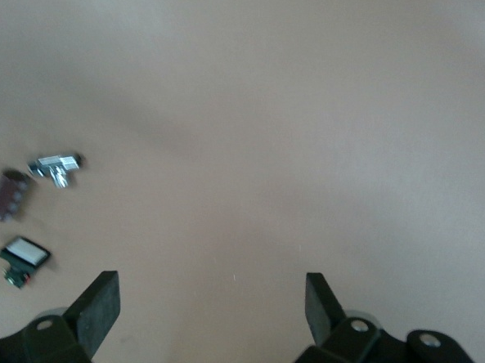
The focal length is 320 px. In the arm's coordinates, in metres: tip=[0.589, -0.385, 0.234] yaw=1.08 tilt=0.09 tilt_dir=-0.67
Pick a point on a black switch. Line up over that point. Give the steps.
Black switch: pixel (24, 257)
Where the gripper would land: (227, 186)
Offset right in the image ≈ -0.258 m
Offset up in the image ≈ -0.082 m
Image right, in the arm's axes = (cos(yaw), sin(yaw)) = (cos(1.08), sin(1.08)) = (0.471, 0.882)
Image up, in the arm's axes = (-sin(yaw), cos(yaw)) = (-0.882, 0.471)
Move = offset right × image right + offset up × image up = -0.258 × (0.471, 0.882) + (-0.082) × (-0.882, 0.471) = (-0.049, -0.266) m
Target = tip + move = (0.589, -0.385) + (-0.049, -0.266) = (0.540, -0.651) m
Length of the move = √((-0.049)² + (-0.266)²) = 0.270 m
Lined up to begin with (within 0.02 m)? 0.270 ≥ 0.02, so no
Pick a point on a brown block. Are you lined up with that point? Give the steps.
Brown block: pixel (8, 195)
Where the gripper would land: (227, 186)
Offset right in the image ≈ -0.268 m
Offset up in the image ≈ -0.001 m
Image right, in the arm's axes = (cos(yaw), sin(yaw)) = (cos(1.08), sin(1.08)) = (0.471, 0.882)
Image up, in the arm's axes = (-sin(yaw), cos(yaw)) = (-0.882, 0.471)
Move = offset right × image right + offset up × image up = -0.268 × (0.471, 0.882) + (-0.001) × (-0.882, 0.471) = (-0.125, -0.237) m
Target = tip + move = (0.589, -0.385) + (-0.125, -0.237) = (0.464, -0.622) m
Length of the move = √((-0.125)² + (-0.237)²) = 0.268 m
Lined up (within 0.02 m)? 0.268 ≥ 0.02, so no
